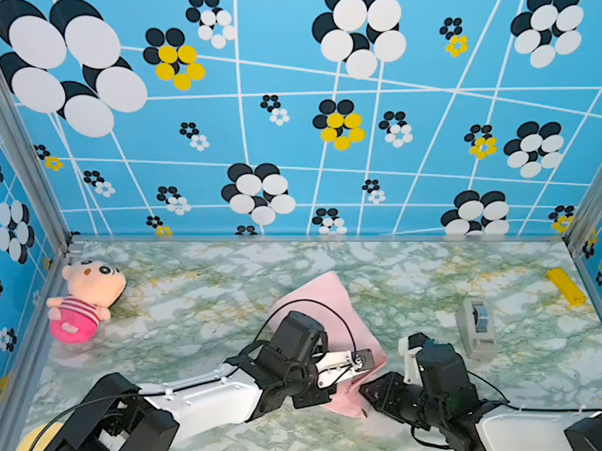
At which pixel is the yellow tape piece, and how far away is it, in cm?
(558, 277), 114.9 cm
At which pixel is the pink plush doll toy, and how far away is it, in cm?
(94, 287), 105.2 cm
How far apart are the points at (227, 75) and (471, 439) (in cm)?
73.6
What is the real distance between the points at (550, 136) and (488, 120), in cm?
13.4
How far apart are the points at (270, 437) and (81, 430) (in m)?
0.479
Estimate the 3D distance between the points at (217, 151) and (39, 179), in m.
0.380
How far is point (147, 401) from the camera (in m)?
0.519
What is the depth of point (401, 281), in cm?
115.5
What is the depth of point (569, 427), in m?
0.519
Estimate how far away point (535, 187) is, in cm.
115.7
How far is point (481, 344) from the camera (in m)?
1.007
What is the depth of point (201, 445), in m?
0.918
